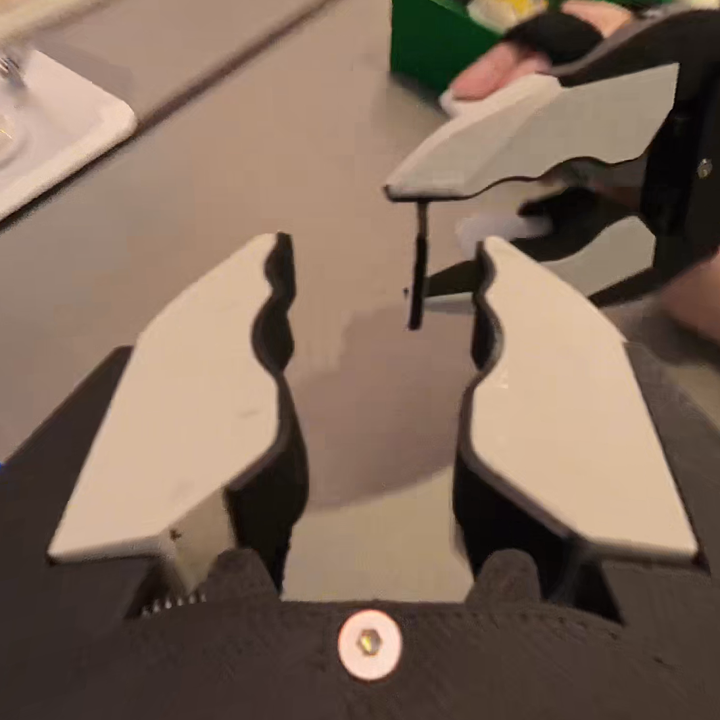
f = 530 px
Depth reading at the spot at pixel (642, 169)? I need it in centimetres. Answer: 17.8 centimeters
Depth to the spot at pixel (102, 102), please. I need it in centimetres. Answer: 47.3 centimeters
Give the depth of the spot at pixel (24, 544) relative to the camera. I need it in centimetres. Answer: 6.7 centimeters
